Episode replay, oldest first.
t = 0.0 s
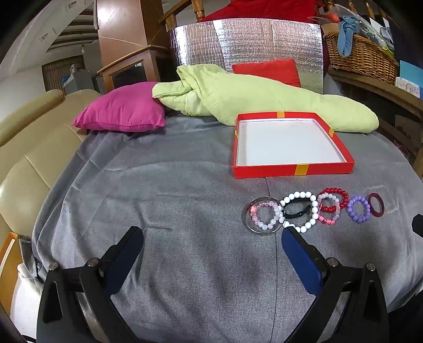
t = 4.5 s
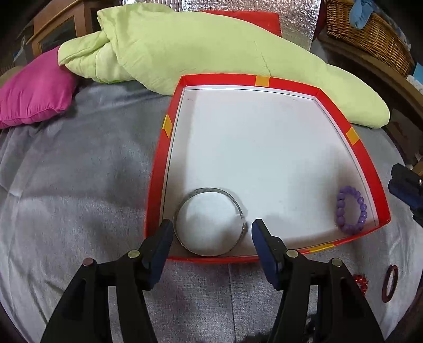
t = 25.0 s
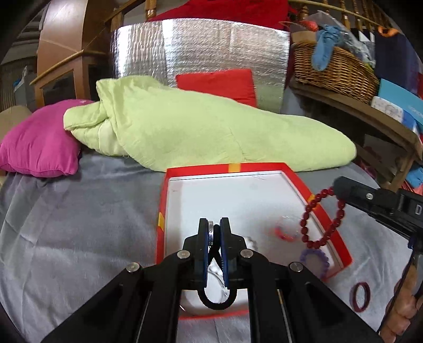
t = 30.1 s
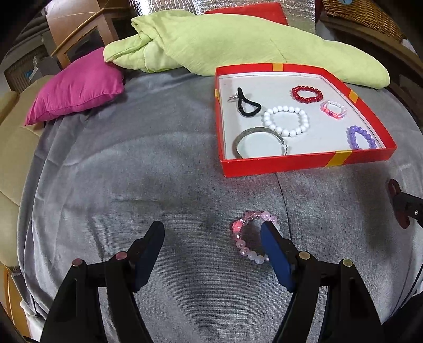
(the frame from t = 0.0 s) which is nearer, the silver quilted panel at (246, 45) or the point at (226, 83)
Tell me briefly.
The point at (226, 83), it seems.
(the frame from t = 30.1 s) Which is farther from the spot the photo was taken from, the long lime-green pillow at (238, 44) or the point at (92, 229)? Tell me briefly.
The long lime-green pillow at (238, 44).
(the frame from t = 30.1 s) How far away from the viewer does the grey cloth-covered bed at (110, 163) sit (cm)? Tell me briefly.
22.9 centimetres or so.
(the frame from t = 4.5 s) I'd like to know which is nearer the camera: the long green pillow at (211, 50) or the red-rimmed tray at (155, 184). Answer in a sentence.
The red-rimmed tray is nearer the lens.
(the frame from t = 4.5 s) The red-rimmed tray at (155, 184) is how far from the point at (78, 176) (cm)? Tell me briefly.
Around 12.6 centimetres.
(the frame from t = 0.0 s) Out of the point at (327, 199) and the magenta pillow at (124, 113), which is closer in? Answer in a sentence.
It's the point at (327, 199).
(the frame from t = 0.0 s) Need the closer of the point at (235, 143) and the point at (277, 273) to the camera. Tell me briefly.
The point at (277, 273), I think.
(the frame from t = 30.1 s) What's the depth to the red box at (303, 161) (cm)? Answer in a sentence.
I'd estimate 14.6 centimetres.
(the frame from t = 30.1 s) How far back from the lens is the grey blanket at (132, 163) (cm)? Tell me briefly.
About 21.7 centimetres from the camera.
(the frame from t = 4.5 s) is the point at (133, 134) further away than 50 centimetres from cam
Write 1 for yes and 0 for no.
0
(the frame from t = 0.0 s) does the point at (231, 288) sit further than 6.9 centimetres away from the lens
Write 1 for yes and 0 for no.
1
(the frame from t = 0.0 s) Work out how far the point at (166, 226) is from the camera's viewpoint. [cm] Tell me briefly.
About 24.4 centimetres.
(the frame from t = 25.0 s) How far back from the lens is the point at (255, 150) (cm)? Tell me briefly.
About 35.8 centimetres.
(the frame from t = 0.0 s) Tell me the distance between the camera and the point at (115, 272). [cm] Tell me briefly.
Around 6.3 centimetres.
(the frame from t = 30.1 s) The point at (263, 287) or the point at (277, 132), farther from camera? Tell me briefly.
The point at (277, 132), by depth.
